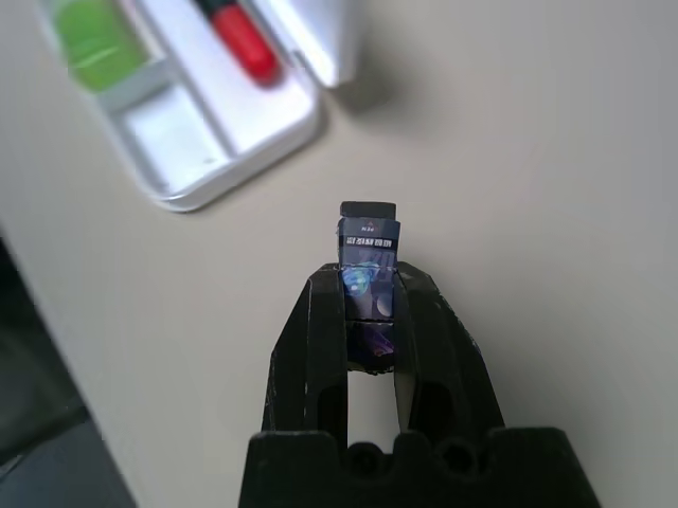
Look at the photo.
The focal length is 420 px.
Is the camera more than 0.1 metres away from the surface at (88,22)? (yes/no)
yes

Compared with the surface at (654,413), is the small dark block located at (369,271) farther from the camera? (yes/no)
no

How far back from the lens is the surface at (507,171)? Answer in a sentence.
The estimated depth of the surface at (507,171) from the camera is 0.185 metres.

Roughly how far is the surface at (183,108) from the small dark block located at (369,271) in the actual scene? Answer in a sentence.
The 3D distance between the surface at (183,108) and the small dark block located at (369,271) comes to 0.132 metres.

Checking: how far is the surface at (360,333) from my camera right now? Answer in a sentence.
Relative to the camera, the surface at (360,333) sits at a depth of 0.111 metres.

